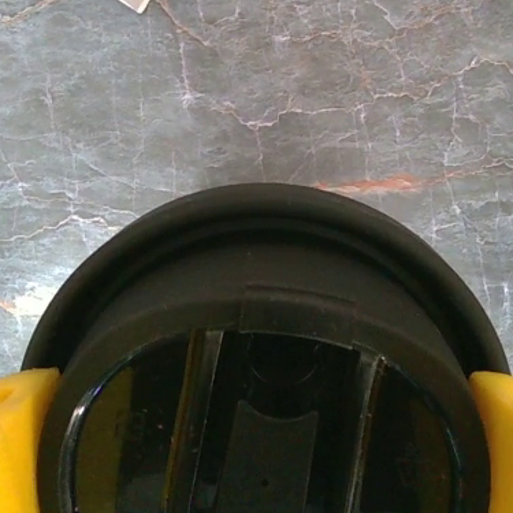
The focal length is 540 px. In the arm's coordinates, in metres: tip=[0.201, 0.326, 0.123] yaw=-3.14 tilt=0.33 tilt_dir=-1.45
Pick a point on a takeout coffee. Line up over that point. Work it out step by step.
Takeout coffee: pixel (261, 394)
Where the gripper would land: (268, 399)
Gap right in the image ≈ -0.001 m
Gap up in the image ≈ 0.005 m
Image right, in the arm's axes = (cos(yaw), sin(yaw)) = (cos(-3.14), sin(-3.14)) = (-1.000, -0.002)
Image up, in the arm's axes = (-sin(yaw), cos(yaw)) = (0.002, -1.000)
Move = gap right · image right + gap up · image up = -0.001 · (-1.000, -0.002) + 0.005 · (0.002, -1.000) = (0.001, -0.005) m
Target = tip + move = (0.201, 0.326) + (0.001, -0.005) = (0.202, 0.321) m
Distance to move = √(0.001² + (-0.005)²) = 0.005 m
Lined up before the move (within 0.02 m)? 0.005 < 0.02, so yes
